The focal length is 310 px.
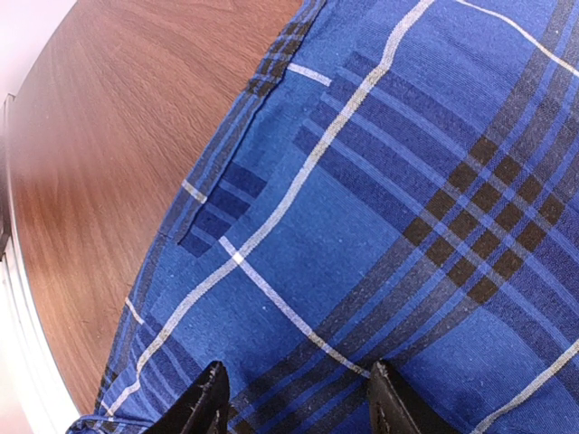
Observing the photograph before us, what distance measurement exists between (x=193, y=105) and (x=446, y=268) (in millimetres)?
133

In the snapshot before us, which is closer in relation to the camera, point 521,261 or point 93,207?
point 521,261

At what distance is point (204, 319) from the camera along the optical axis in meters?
0.106

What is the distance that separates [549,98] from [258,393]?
0.140 metres

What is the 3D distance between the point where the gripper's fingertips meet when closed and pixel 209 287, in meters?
0.046

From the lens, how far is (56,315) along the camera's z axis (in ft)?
0.554

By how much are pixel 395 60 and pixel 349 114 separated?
0.026 m

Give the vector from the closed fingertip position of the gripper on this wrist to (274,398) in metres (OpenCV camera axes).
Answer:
(-0.008, 0.009, 0.001)

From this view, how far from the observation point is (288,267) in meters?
0.098

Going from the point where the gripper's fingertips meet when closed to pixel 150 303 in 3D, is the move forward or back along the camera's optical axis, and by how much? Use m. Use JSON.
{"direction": "forward", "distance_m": 0.027}

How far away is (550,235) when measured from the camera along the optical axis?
0.220 ft

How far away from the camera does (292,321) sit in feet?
0.310

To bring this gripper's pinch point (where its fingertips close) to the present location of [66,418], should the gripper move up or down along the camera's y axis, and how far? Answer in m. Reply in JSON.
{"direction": "down", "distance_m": 0.104}

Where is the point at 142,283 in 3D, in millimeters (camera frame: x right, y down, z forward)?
(-69, 31, 125)

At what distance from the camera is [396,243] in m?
0.085

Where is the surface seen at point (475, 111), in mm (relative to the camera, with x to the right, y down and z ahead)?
(56, -32, 80)

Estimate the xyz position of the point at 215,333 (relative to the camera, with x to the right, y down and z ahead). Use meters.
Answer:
(-0.028, 0.043, 0.103)

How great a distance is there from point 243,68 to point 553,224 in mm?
141

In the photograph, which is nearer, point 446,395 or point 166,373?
point 446,395

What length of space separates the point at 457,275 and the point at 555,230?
3.4 centimetres

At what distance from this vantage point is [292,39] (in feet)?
0.395

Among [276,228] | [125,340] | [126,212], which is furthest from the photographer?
[126,212]

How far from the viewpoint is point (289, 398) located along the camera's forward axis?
91 mm

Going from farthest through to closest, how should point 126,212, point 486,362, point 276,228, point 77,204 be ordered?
point 77,204 → point 126,212 → point 276,228 → point 486,362

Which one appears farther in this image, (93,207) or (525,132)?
(93,207)

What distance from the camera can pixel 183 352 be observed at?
0.107 meters

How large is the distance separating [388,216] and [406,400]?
52 millimetres
